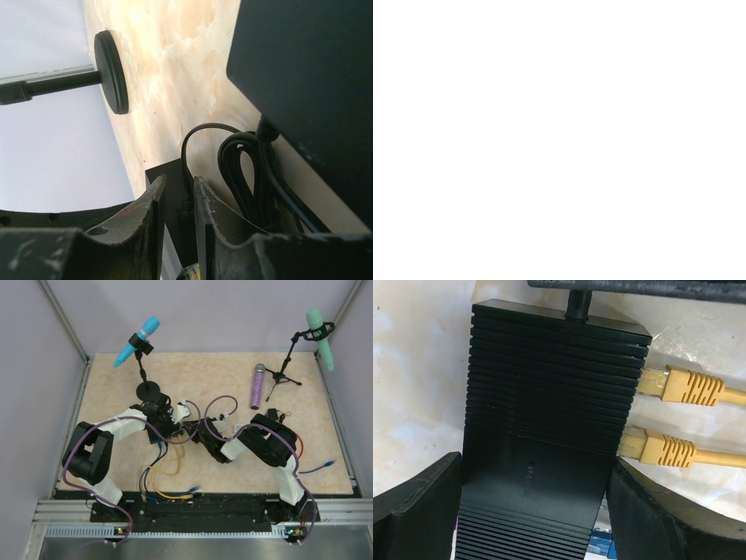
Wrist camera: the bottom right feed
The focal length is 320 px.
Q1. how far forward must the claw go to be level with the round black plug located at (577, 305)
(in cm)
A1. 2.2 centimetres

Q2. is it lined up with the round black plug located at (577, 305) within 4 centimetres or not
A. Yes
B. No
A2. B

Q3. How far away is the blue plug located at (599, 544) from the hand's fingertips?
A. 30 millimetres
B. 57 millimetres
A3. B

